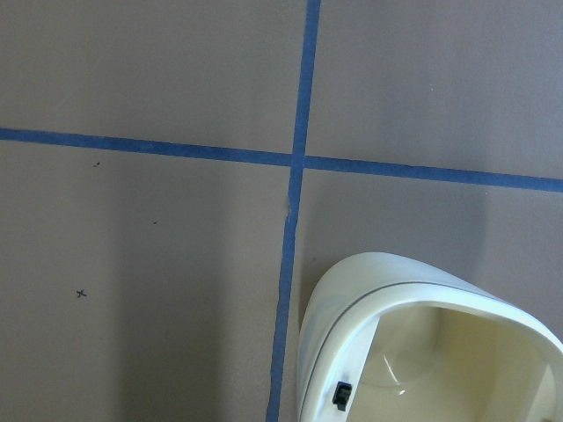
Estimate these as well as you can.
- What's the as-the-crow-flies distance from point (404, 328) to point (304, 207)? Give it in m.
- 0.127 meters
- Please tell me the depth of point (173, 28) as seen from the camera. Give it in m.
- 0.317 meters
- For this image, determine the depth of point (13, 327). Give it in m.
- 0.338 meters
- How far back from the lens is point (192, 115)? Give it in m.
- 0.322 meters
